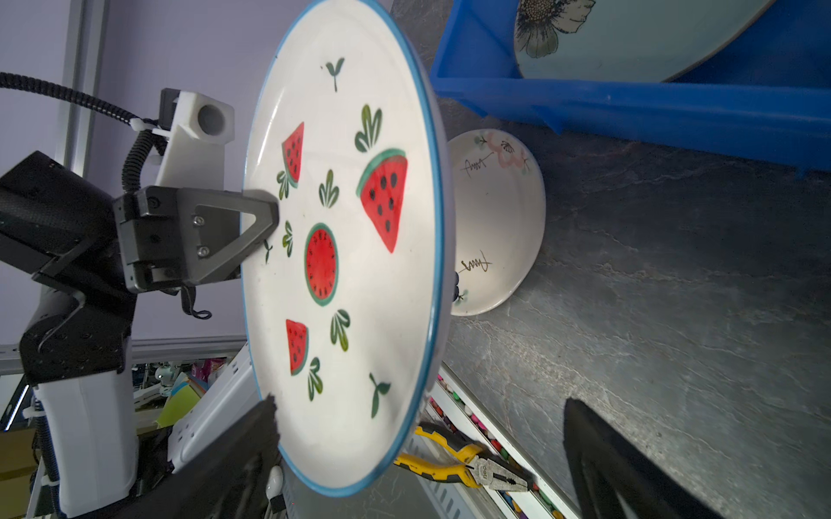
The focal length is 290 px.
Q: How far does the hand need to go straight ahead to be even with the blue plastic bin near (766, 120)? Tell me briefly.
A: The blue plastic bin is 68 mm ahead.
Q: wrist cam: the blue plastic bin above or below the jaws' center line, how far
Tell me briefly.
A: Approximately 78 mm up.
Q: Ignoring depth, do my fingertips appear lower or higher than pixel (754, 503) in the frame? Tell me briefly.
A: The fingertips are higher in the frame.
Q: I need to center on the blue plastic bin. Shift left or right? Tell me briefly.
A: I'm going with right.
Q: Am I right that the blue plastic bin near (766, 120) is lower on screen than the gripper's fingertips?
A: No.
